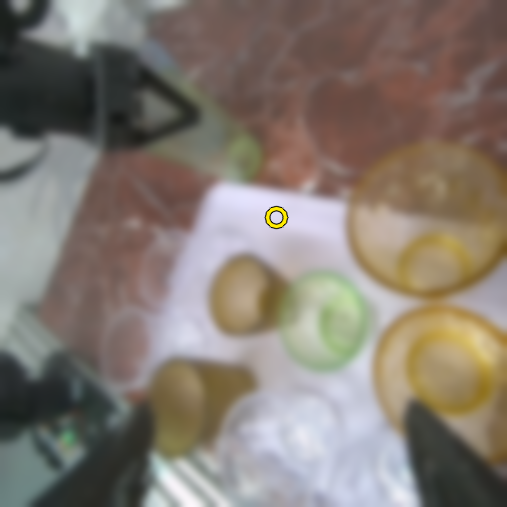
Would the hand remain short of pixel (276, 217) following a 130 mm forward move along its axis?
yes

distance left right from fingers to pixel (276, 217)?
left by 4 mm

